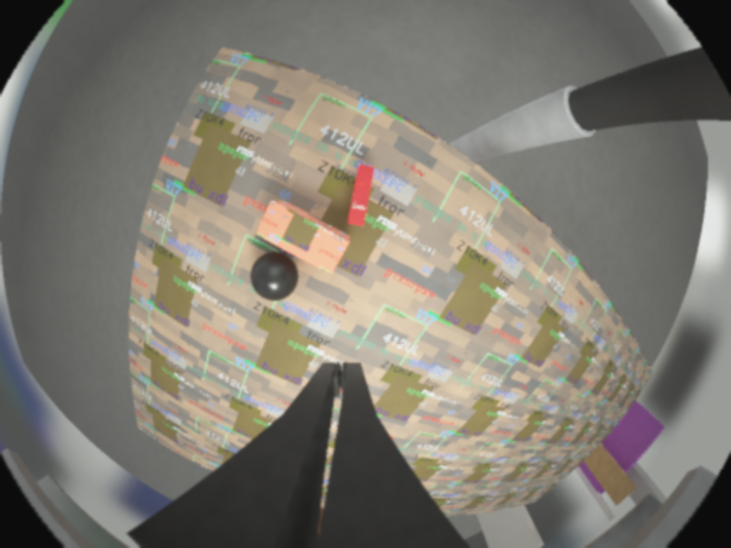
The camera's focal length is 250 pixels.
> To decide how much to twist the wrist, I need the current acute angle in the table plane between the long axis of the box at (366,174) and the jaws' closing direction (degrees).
78°.
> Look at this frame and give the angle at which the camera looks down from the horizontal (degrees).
74°.
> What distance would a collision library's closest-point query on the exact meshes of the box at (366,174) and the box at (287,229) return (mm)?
14 millimetres.
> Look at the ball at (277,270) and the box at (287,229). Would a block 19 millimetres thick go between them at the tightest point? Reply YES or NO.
NO.
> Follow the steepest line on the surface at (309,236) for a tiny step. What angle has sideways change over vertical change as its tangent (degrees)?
90°.
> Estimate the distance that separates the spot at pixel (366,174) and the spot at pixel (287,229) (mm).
98 millimetres.
